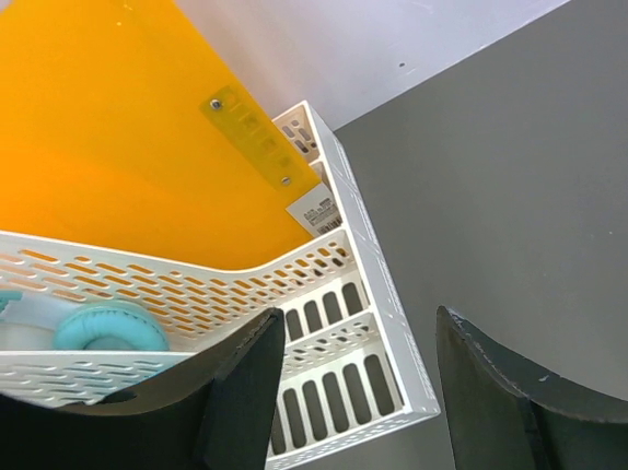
Taken left-right from the claw, the orange board at pixel x=117, y=157 is located 7.3 inches to the left.
Measured from the fingertips, the white slotted bin at pixel x=356, y=383 is 11.0 inches away.
Along where the gripper points, the separation between its tips and the orange board at pixel x=117, y=157 is 7.4 inches.
